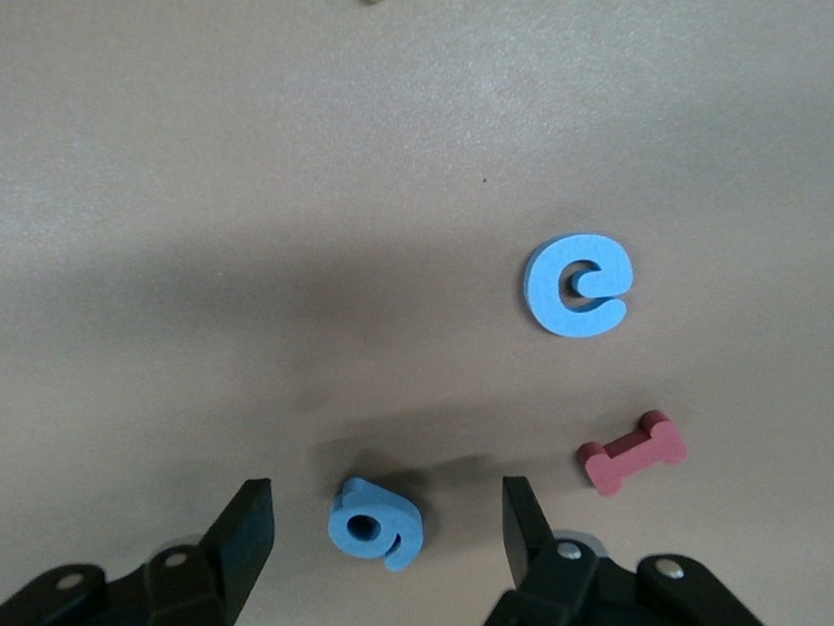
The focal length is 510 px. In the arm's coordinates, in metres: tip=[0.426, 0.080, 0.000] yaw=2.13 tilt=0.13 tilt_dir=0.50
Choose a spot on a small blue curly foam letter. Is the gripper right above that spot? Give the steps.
Small blue curly foam letter: pixel (375, 524)
Spot straight below the gripper: (387, 491)
Error right in the picture ~ -0.005 m
Error up in the picture ~ -0.016 m
Picture right, in the arm's axes = (cos(yaw), sin(yaw)) = (cos(2.13), sin(2.13)) = (-0.531, 0.848)
Picture up, in the arm's axes = (-sin(yaw), cos(yaw)) = (-0.848, -0.531)
Move = error right * picture right + error up * picture up = -0.005 * (-0.531, 0.848) + (-0.016) * (-0.848, -0.531) = (0.016, 0.004) m
Goal = tip + move = (0.426, 0.080) + (0.016, 0.004) = (0.442, 0.084) m
Distance to move = sqrt(0.016**2 + 0.004**2) = 0.016 m
Lined up (within 0.02 m)? 0.016 < 0.02, so yes
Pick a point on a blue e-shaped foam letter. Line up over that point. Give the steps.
Blue e-shaped foam letter: pixel (580, 284)
Spot straight below the gripper: (387, 491)
Error right in the picture ~ 0.059 m
Error up in the picture ~ 0.069 m
Picture right, in the arm's axes = (cos(yaw), sin(yaw)) = (cos(2.13), sin(2.13)) = (-0.531, 0.848)
Picture up, in the arm's axes = (-sin(yaw), cos(yaw)) = (-0.848, -0.531)
Move = error right * picture right + error up * picture up = 0.059 * (-0.531, 0.848) + 0.069 * (-0.848, -0.531) = (-0.090, 0.013) m
Goal = tip + move = (0.426, 0.080) + (-0.090, 0.013) = (0.336, 0.093) m
Distance to move = sqrt((-0.090)**2 + 0.013**2) = 0.091 m
Lined up already (within 0.02 m)? 0.091 >= 0.02, so no
